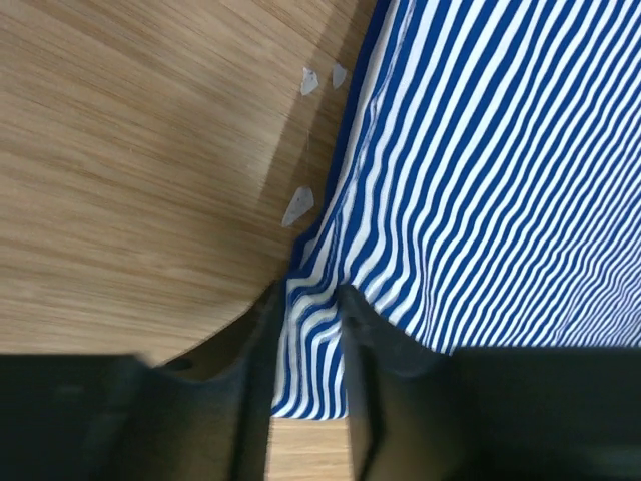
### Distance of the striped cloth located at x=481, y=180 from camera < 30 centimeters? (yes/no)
yes

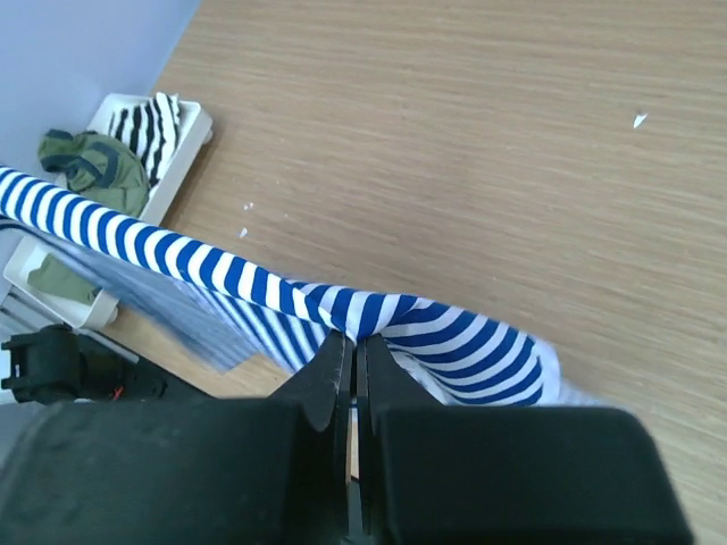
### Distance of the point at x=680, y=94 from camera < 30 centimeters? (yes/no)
no

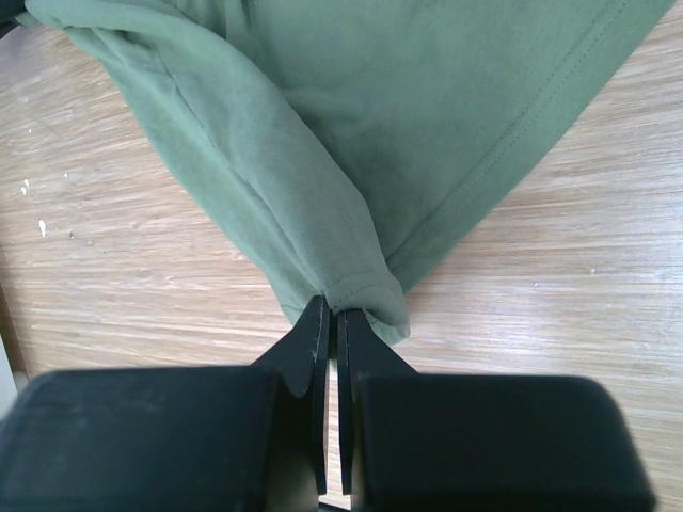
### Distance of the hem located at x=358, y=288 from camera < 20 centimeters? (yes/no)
yes

